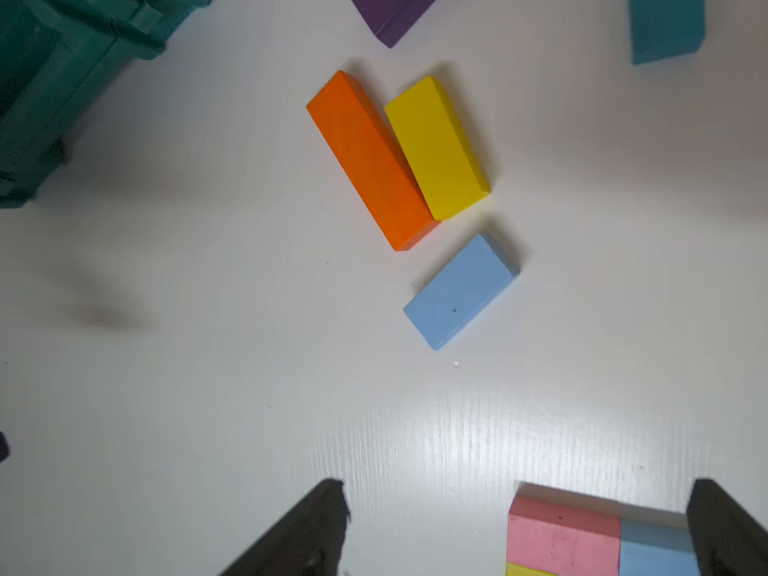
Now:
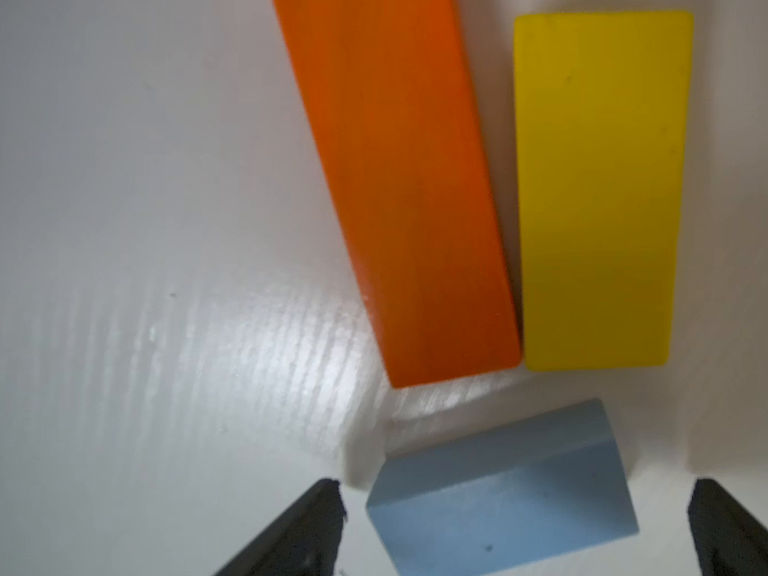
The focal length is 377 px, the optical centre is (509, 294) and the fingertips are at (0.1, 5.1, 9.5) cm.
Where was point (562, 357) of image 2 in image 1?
[446, 209]
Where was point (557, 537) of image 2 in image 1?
[480, 292]
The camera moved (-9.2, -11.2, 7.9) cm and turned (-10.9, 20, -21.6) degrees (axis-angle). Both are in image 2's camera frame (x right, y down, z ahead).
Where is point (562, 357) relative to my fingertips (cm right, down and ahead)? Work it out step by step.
Same point in image 1: (446, 209)
Lens distortion: small
With the camera's turn undone = (446, 209) rotated by (10.9, -20, 21.6) degrees = (349, 66)
Shift in y = 66 - 357 = -291 px
Pixels from centre = 66 - 294 = -228 px
Depth = (focal length * move down - pixels from centre * move ahead) / shift = (377 * (-11.2) - (-228) * 7.9) / (-291) = (-4222.4 - (-1801.2)) / (-291) = -2421.2 / (-291) = 8.3 cm
Right of the camera = (x - centre x) * depth / focal length = (562 - 509) * 8.3 / 377 = 1.2 cm
Down from the camera = (y - centre y) * depth / focal length = (357 - 294) * 8.3 / 377 = 1.4 cm
Offset = (right, down, depth) - fingertips = (1.2, 1.4, 8.3) - (0.1, 5.1, 9.5) = (1.1, -3.7, -1.2) cm
Between the fingers? no
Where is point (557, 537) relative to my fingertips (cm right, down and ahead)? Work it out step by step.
Same point in image 1: (480, 292)
Lens distortion: small
With the camera's turn undone = (480, 292) rotated by (10.9, -20, 21.6) degrees = (356, 178)
Shift in y = 178 - 537 = -359 px
Pixels from centre = 178 - 294 = -116 px
Depth = (focal length * move down - pixels from centre * move ahead) / shift = (377 * (-11.2) - (-116) * 7.9) / (-359) = (-4222.4 - (-916.4)) / (-359) = -3306 / (-359) = 9.2 cm
Right of the camera: about 1.2 cm
Down from the camera: about 5.5 cm
Offset = (right, down, depth) - fingertips = (1.2, 5.5, 9.2) - (0.1, 5.1, 9.5) = (1.1, 0.4, -0.3) cm
Between the fingers? yes
